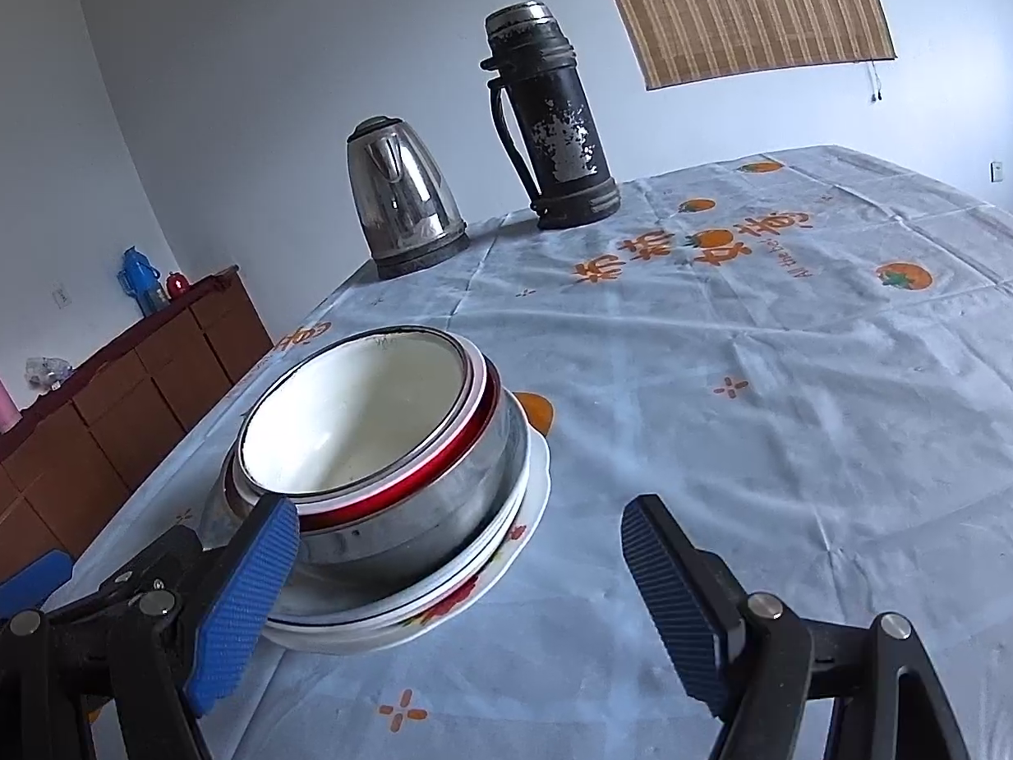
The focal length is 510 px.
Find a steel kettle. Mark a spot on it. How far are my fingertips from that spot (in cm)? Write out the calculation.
Where the fingertips would meet: pixel (461, 503), depth ≈ 12.9 cm
Steel kettle: pixel (403, 202), depth ≈ 74.2 cm
Forward = object depth - fingertip depth = 74.2 - 12.9 = 61.3 cm
Right of the fingertips ≈ -8.2 cm
Down from the fingertips ≈ -28.4 cm
Distance = √(forward² + right² + down²) = √(61.3² + (-8.2)² + (-28.4)²) = 68.1 cm
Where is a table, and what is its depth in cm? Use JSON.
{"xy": [822, 375], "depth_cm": 24.3}
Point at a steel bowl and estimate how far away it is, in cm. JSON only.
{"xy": [420, 522], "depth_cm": 16.8}
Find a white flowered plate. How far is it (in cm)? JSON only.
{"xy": [453, 609], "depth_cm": 17.4}
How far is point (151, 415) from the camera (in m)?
1.877
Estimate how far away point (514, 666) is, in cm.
17.2
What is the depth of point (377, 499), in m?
0.160
